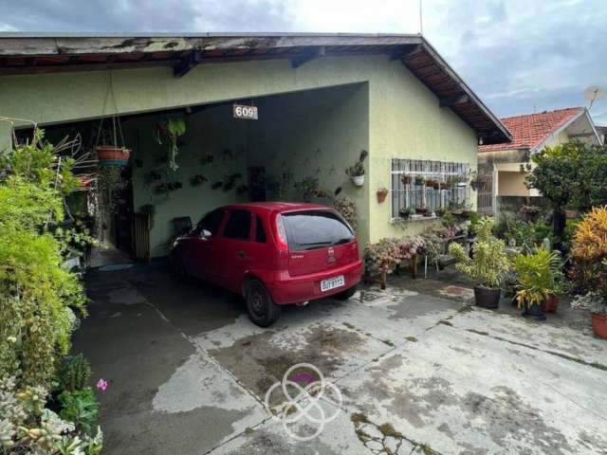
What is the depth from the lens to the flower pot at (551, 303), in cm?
542.2
